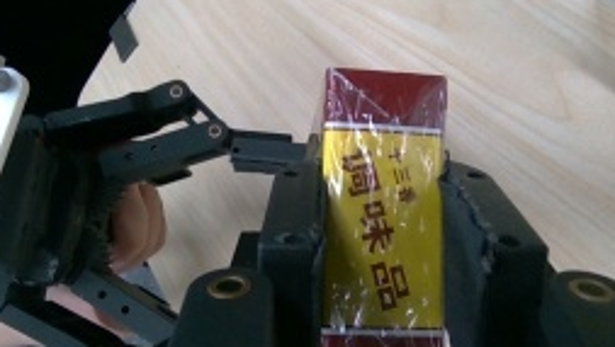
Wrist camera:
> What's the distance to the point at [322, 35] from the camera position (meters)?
It's roughly 0.311 m from the lens.
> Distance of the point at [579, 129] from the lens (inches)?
About 8.4 in from the camera.
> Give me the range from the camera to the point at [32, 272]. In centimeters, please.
Approximately 18.7 cm.
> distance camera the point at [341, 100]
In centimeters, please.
The camera is 10.7 cm from the point at [341, 100].
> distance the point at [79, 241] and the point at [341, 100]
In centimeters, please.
They're about 13.3 cm apart.
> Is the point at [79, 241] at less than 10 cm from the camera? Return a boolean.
False
